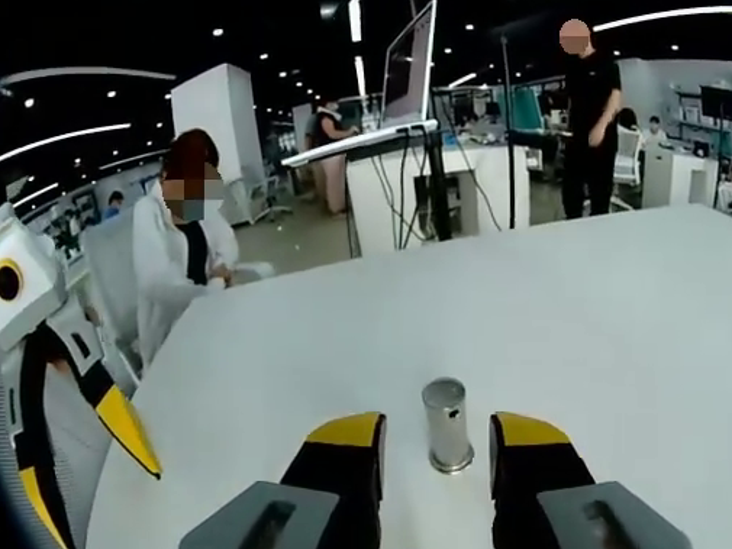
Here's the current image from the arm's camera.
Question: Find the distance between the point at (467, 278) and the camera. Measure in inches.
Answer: 13.2 in

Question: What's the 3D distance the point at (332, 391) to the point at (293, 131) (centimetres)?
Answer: 528.3 cm

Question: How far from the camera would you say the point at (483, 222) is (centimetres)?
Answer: 192.7 cm

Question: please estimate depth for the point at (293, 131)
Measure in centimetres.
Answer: 471.2 cm

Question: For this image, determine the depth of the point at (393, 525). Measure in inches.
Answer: 4.8 in

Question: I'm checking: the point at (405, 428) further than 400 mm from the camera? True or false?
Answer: False

